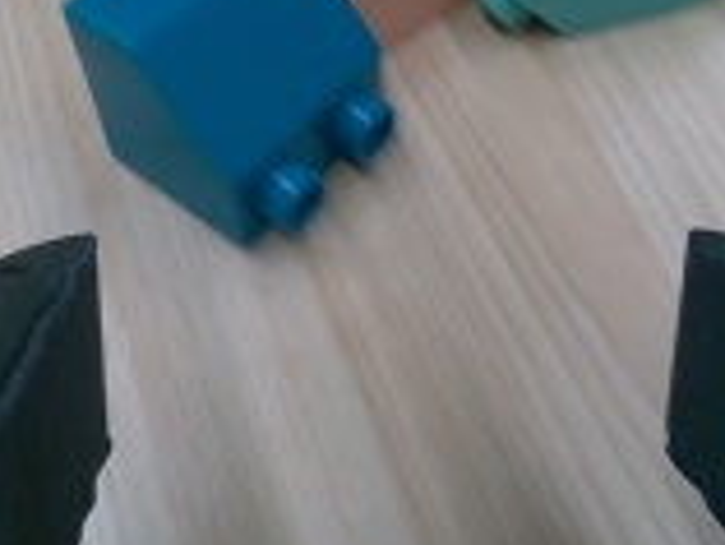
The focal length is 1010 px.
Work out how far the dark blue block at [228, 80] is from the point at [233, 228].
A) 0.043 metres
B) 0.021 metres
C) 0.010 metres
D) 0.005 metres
B)
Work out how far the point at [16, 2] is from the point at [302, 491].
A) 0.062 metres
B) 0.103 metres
B)
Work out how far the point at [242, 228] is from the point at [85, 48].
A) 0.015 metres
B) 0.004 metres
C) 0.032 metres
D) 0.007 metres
C)
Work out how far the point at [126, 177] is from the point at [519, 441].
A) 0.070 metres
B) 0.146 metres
A)
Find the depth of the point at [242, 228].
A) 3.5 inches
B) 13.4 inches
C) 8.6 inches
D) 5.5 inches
D)
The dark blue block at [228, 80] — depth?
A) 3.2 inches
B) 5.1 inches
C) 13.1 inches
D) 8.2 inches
B)
